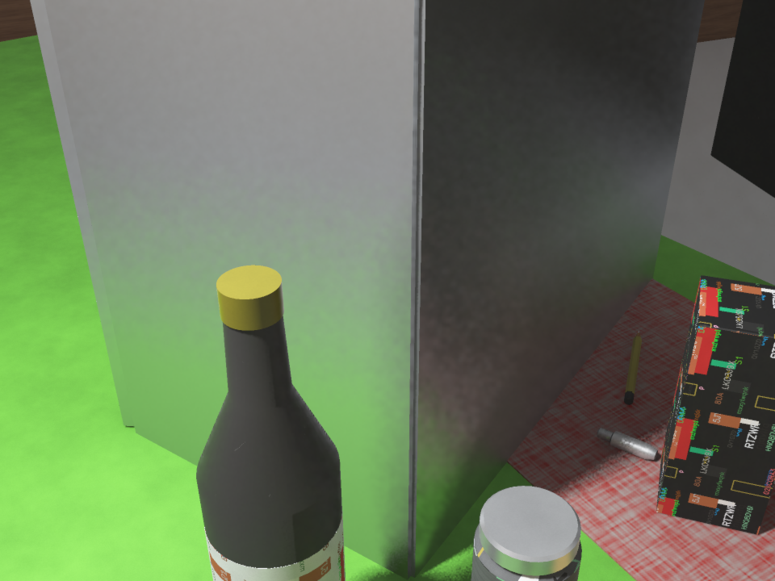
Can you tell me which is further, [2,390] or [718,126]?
[718,126]

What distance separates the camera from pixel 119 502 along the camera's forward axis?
2.267 feet

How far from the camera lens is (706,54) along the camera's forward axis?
12.046ft

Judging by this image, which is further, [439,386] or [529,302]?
[529,302]

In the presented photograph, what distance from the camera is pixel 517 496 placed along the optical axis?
51.1cm

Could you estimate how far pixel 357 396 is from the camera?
563 millimetres

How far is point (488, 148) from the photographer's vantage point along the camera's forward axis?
515 millimetres

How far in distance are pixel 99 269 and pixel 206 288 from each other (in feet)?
0.406

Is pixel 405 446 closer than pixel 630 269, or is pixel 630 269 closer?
pixel 405 446

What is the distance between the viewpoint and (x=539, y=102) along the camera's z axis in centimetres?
55.8

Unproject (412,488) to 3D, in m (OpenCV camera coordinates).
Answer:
(0.017, 0.133, 0.582)

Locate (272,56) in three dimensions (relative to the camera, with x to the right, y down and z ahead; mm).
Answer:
(-63, -128, 472)

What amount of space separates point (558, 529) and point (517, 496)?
32mm

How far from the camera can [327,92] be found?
0.462 metres

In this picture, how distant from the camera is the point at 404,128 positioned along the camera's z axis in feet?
1.457

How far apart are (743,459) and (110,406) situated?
536 mm

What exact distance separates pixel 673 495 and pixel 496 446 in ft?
0.456

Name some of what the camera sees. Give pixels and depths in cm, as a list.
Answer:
- plug [628,444]: 72.7 cm
- jar [527,537]: 48.4 cm
